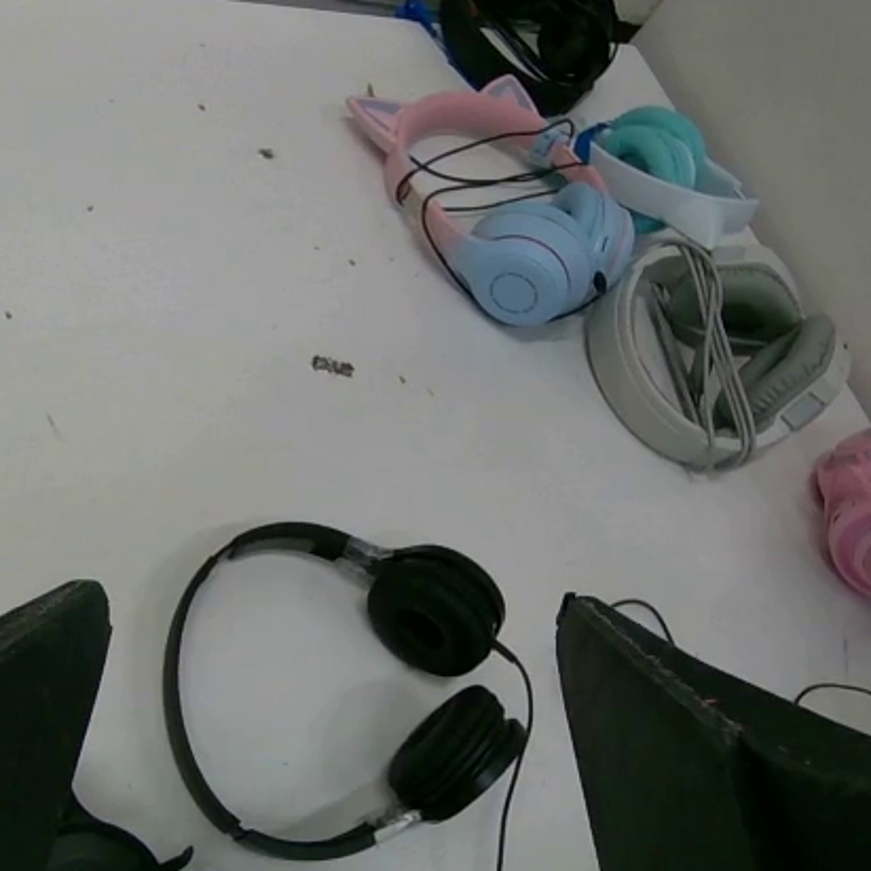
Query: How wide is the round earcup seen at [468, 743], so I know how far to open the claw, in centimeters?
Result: around 4.4 cm
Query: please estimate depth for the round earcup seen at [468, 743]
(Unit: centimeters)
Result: around 38.5 cm
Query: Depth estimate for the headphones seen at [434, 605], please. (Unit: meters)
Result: around 0.414 m
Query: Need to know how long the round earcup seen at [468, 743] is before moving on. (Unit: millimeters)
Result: around 65 mm
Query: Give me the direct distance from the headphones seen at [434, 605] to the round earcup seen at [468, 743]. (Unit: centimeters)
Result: around 6.9 cm
